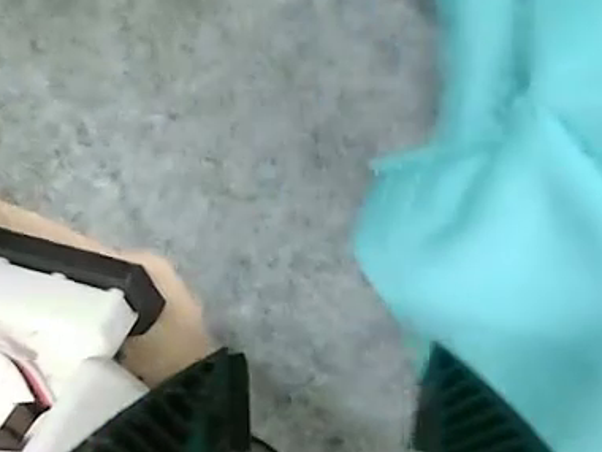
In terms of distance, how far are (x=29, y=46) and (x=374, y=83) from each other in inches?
2.60

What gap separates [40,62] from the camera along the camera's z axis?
0.141 meters

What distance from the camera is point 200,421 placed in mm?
111

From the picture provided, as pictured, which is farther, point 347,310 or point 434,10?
point 347,310

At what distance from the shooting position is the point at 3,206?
0.549 feet

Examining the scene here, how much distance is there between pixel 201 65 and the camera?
0.441ft

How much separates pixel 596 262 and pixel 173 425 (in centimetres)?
8.4

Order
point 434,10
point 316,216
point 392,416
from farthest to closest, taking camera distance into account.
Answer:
1. point 392,416
2. point 316,216
3. point 434,10

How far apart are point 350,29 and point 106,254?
8.1cm

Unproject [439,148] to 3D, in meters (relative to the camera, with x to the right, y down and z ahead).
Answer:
(0.026, -0.014, 0.135)

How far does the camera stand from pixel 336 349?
0.583ft

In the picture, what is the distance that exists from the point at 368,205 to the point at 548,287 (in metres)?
0.039

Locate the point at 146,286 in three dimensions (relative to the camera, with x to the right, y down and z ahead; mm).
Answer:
(-37, 14, 171)

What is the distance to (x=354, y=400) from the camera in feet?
0.609

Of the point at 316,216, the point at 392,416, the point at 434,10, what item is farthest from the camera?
the point at 392,416

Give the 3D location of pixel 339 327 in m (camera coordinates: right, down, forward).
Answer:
(0.009, 0.025, 0.173)

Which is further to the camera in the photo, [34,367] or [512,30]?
[34,367]

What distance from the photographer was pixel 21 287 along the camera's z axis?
160mm

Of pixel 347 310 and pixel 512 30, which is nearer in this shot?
pixel 512 30

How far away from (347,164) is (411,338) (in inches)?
1.75

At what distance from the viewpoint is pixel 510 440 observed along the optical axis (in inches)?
4.09

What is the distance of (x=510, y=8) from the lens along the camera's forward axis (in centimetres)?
11.8
